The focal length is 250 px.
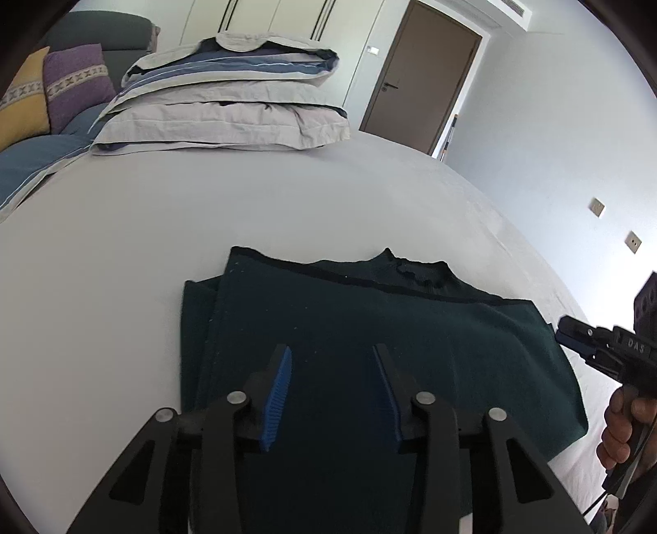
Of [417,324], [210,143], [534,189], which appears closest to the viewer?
[417,324]

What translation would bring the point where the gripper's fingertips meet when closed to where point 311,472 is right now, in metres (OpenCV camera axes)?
(-0.012, 0.088, 0.002)

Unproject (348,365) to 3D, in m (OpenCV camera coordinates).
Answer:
(0.014, 0.066, 0.201)

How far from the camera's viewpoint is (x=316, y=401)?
173 millimetres

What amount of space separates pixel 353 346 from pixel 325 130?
545 mm

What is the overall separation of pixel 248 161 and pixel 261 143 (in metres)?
0.082

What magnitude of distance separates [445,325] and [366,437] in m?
0.161

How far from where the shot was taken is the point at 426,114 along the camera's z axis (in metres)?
2.537

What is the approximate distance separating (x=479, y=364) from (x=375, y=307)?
13.4 cm

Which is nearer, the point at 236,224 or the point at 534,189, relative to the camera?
the point at 236,224

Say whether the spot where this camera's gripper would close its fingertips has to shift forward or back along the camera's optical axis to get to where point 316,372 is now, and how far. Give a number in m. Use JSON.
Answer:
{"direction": "forward", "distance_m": 0.060}

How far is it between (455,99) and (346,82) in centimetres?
159.6

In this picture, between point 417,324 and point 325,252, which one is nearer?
point 417,324

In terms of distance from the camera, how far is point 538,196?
55.97 inches

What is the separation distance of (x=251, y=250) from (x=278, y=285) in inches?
2.20

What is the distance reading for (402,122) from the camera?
8.640 feet

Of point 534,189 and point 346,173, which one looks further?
point 534,189

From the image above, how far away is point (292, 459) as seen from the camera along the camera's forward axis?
137 millimetres

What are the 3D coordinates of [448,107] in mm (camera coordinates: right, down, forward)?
(1528, -2292, 2432)

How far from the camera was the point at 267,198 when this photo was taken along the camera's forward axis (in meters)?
0.381

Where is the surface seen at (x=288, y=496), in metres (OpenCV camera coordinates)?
(-0.026, 0.130, 0.114)

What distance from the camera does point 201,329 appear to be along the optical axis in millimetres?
188

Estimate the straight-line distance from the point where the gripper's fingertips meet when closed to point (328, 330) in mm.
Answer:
91

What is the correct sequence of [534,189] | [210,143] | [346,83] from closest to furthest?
[210,143] → [534,189] → [346,83]

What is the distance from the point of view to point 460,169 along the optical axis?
98.14 inches

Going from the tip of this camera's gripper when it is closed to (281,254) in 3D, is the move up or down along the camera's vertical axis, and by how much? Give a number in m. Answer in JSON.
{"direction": "up", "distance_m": 0.071}

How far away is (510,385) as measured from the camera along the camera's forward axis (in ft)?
0.716
